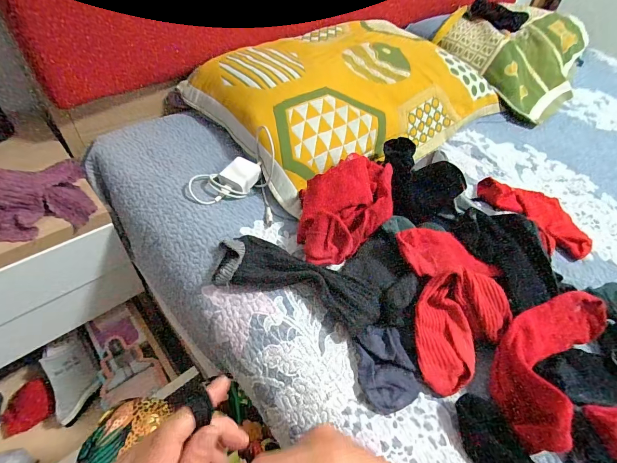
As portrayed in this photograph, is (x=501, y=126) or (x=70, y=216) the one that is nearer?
(x=70, y=216)

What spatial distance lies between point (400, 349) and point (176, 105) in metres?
0.552

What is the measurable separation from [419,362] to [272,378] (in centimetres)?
15.7

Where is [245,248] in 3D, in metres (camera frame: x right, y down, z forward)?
(-0.076, 0.020, 0.400)

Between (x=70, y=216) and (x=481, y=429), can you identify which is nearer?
(x=481, y=429)

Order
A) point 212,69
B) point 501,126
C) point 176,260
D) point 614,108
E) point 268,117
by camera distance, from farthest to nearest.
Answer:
1. point 614,108
2. point 501,126
3. point 212,69
4. point 268,117
5. point 176,260

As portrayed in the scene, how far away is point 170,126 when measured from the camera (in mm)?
561

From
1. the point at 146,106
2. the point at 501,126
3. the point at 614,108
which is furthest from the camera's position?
the point at 614,108

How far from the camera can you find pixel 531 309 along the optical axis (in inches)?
14.52

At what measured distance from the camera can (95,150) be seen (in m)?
0.492

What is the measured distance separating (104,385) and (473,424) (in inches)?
23.15

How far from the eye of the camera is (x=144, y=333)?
63.4cm

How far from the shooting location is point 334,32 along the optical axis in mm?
683

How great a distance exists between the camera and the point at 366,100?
1.870 feet

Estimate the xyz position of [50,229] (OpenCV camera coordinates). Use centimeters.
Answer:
(-33.7, -0.2, 43.1)

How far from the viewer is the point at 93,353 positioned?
0.613 m

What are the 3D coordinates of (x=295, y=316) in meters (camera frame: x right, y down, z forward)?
(-0.015, 0.098, 0.381)

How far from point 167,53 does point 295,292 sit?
0.522 meters

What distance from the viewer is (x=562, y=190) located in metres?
0.577

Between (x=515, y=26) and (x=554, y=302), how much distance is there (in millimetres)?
764

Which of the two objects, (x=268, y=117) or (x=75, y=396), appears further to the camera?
(x=75, y=396)

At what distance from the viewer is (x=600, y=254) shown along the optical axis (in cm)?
49.0

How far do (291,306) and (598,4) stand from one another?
63.76 inches
